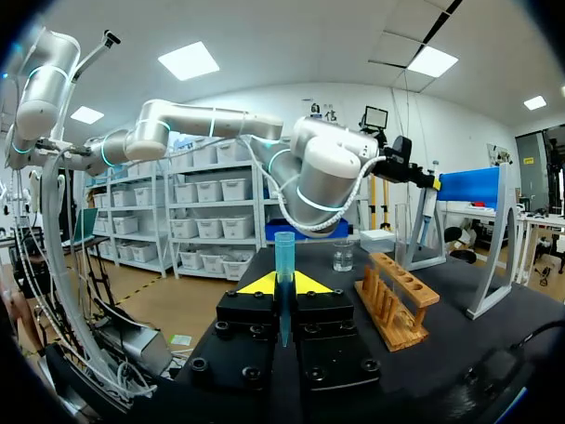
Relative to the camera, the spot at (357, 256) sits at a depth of sixty-seven centimetres.
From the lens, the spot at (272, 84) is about two hundred forty-one centimetres away.
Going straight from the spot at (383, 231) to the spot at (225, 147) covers one hundred eighty-six centimetres.
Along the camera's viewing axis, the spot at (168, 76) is one hundred eighty-two centimetres out.
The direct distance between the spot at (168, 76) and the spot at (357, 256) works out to two hundred eighty-nine centimetres.
